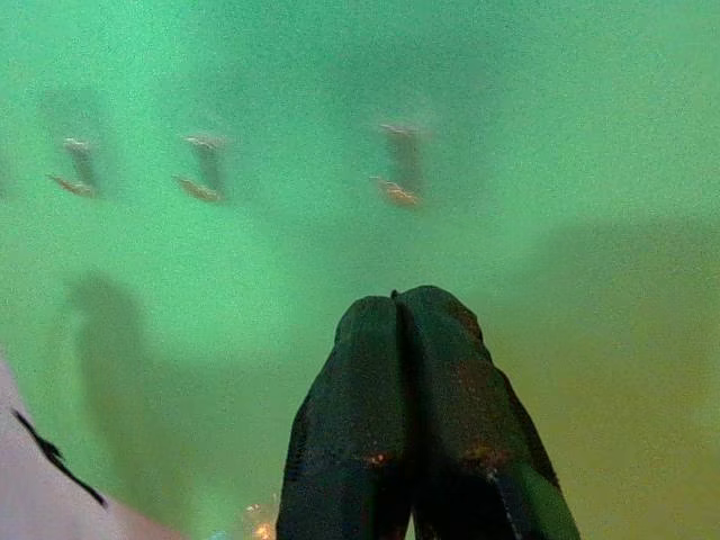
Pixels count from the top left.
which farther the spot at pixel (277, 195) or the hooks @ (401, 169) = The spot at pixel (277, 195).
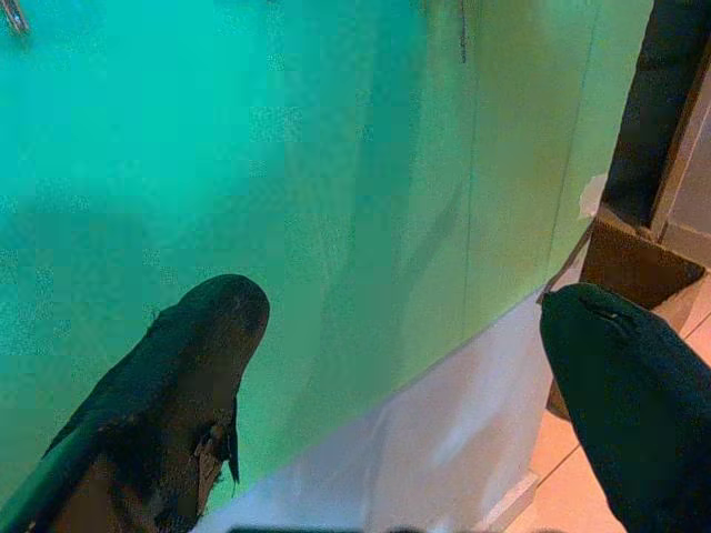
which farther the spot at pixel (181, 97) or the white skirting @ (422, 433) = The white skirting @ (422, 433).
